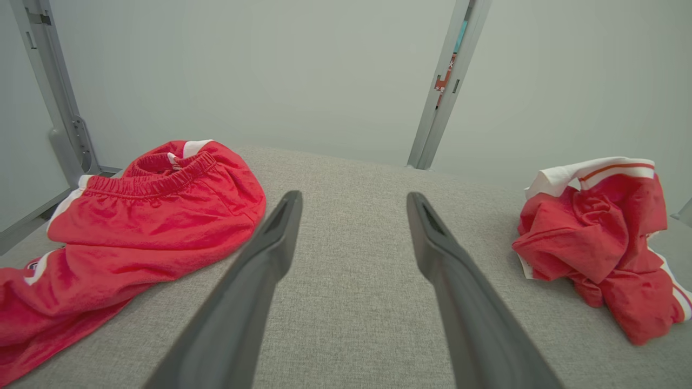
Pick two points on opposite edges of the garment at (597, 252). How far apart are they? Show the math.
Real size ≈ 15.7 cm
Endpoints: (572, 164), (617, 322)
Size in pixels = √((617 - 572)² + (322 - 164)²) = 164 px
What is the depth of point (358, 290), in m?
0.23
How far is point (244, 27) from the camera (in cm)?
62.3
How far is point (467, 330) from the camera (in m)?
0.06
